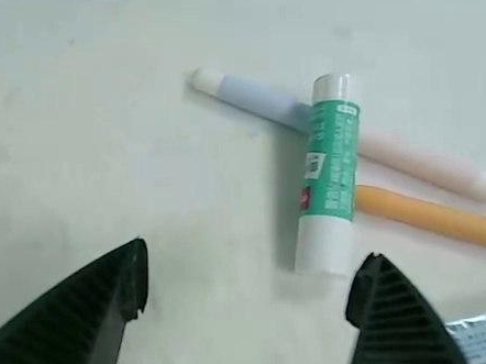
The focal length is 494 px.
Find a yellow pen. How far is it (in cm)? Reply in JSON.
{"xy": [439, 218], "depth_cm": 20.7}
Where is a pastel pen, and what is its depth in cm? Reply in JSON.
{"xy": [252, 103], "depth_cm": 23.5}
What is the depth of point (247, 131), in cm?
23.6
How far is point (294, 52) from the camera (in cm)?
25.8
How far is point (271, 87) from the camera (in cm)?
24.7
